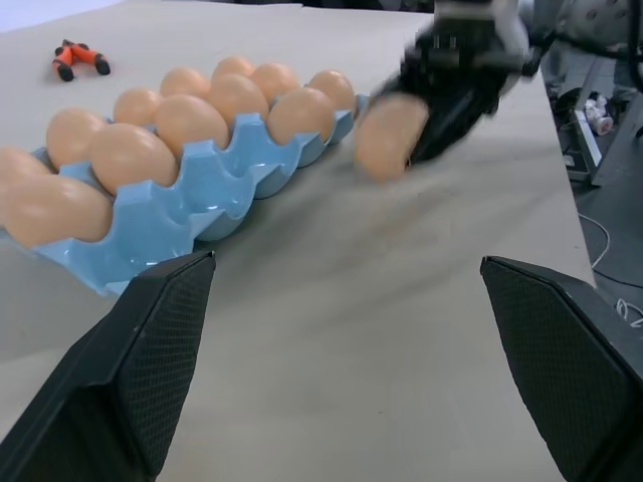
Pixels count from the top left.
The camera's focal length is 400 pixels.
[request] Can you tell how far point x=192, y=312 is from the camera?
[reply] 86 millimetres
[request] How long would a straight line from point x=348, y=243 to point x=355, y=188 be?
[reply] 59 millimetres
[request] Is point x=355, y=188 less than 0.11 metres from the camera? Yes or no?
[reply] no
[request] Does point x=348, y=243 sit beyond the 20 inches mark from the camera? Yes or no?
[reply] no
